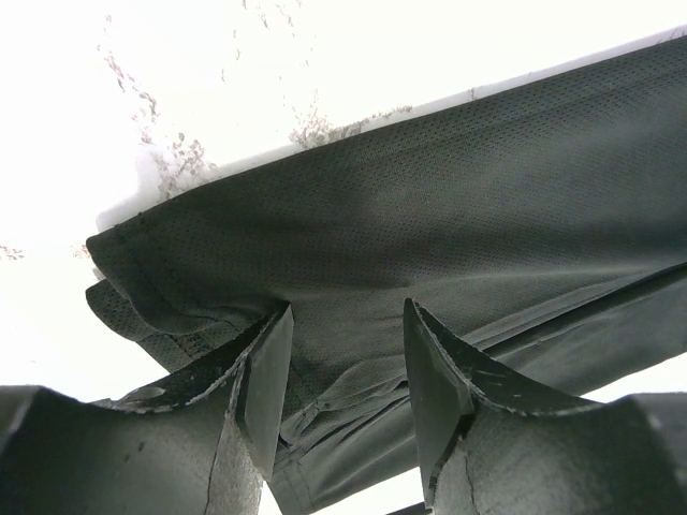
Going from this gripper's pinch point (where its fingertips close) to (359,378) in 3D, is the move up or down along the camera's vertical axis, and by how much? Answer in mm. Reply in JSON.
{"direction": "down", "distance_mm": 33}

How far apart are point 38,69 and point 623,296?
0.805 feet

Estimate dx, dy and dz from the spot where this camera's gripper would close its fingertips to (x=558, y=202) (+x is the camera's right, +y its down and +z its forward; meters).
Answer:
(0.078, -0.039, 0.004)

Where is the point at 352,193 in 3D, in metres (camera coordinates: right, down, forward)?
(0.001, -0.019, 0.121)

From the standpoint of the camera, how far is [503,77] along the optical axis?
120 mm

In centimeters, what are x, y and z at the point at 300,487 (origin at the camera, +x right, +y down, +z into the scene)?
(-2.8, 13.0, 23.8)

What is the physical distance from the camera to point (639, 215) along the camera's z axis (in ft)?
0.564

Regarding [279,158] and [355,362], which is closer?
[279,158]

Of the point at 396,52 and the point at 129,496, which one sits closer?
the point at 129,496

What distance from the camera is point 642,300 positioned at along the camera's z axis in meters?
0.223

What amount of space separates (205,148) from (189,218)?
0.061 ft

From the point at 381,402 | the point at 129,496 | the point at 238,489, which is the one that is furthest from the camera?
the point at 381,402

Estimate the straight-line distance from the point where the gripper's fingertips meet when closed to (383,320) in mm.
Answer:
22

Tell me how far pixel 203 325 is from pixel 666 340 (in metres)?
0.290

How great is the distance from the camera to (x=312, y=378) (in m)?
0.173

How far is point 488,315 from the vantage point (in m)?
0.183

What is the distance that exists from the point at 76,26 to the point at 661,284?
25.9 centimetres

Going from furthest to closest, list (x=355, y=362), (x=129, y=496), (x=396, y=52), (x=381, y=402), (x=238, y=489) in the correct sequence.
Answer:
(x=381, y=402), (x=355, y=362), (x=396, y=52), (x=238, y=489), (x=129, y=496)

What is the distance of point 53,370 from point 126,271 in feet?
0.199

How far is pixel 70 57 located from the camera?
8.6 centimetres

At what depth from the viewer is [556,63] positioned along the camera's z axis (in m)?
0.123

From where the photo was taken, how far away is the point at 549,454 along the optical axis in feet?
0.158

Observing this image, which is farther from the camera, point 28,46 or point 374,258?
point 374,258

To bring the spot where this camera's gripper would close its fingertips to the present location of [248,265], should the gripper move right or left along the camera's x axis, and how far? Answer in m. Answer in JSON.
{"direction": "left", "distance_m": 0.027}

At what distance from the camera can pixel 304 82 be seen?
0.342 ft

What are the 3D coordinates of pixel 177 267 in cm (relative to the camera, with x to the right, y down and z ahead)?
(-4.6, 0.2, 11.3)

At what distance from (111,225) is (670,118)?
0.183 meters
